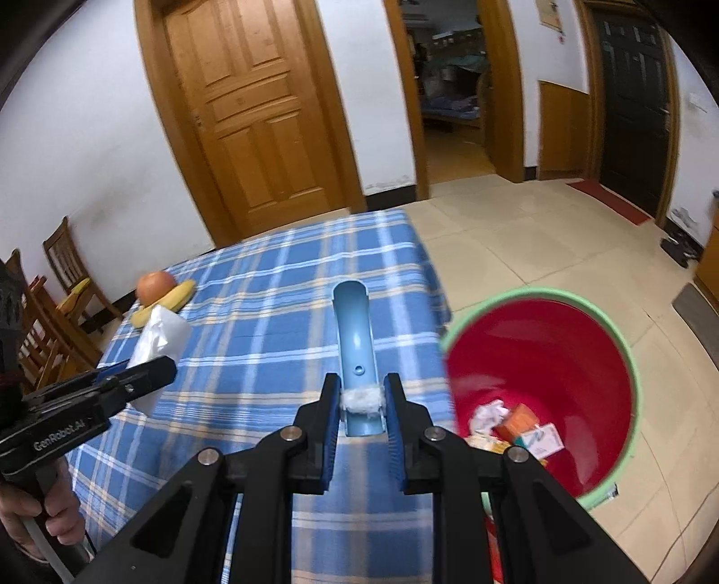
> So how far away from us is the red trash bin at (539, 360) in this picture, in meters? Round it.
about 0.32 m
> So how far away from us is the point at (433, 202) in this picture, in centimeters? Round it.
about 167 cm
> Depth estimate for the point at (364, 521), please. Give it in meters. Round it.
about 0.15 m
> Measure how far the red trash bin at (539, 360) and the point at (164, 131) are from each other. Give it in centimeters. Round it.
about 179 cm
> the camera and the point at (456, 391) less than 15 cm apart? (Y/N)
N
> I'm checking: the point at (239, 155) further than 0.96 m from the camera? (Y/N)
Y
